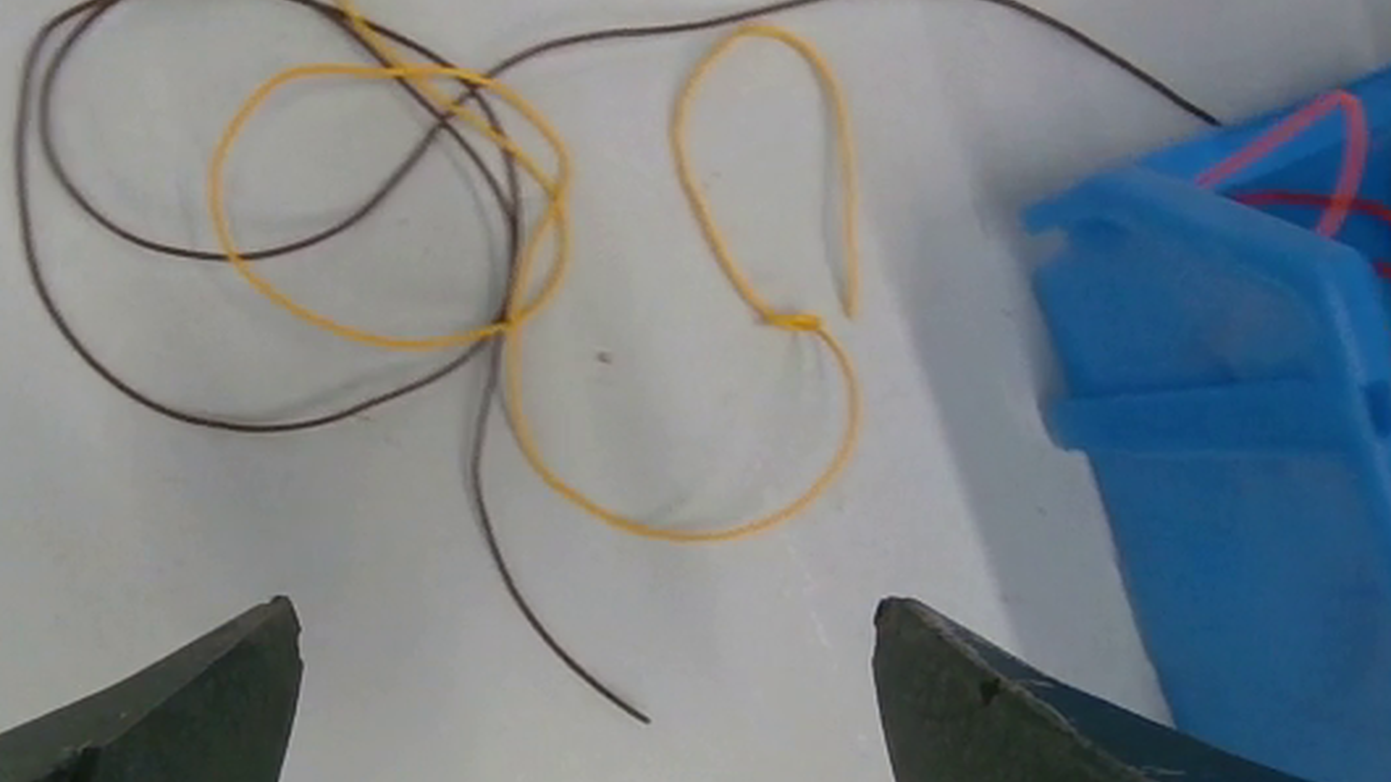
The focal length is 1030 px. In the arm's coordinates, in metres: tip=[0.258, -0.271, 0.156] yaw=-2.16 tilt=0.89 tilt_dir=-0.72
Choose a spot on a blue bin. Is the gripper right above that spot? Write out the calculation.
Blue bin: at (1229, 342)
Where the gripper would land: (506, 570)
Gap right in the image ≈ 0.163 m
Gap up in the image ≈ 0.055 m
Image right, in the arm's axes = (cos(yaw), sin(yaw)) = (cos(-2.16), sin(-2.16)) = (-0.556, -0.831)
Image up, in the arm's axes = (-sin(yaw), cos(yaw)) = (0.831, -0.556)
Move = gap right × image right + gap up × image up = 0.163 × (-0.556, -0.831) + 0.055 × (0.831, -0.556) = (-0.045, -0.166) m
Target = tip + move = (0.258, -0.271) + (-0.045, -0.166) = (0.213, -0.437) m
Length of the move = √((-0.045)² + (-0.166)²) = 0.172 m
Lined up (within 0.02 m)? 0.172 ≥ 0.02, so no
